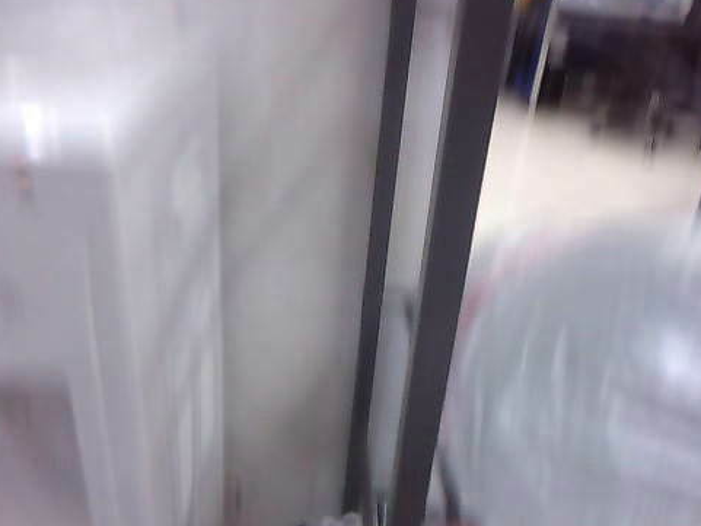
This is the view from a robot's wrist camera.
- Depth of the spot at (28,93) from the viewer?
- about 334 millimetres
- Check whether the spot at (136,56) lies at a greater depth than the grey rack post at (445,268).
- yes
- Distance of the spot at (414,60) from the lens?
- about 567 millimetres
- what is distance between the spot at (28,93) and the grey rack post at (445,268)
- about 220 millimetres
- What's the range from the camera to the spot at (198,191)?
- about 500 millimetres
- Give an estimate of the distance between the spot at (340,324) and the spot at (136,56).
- about 387 millimetres
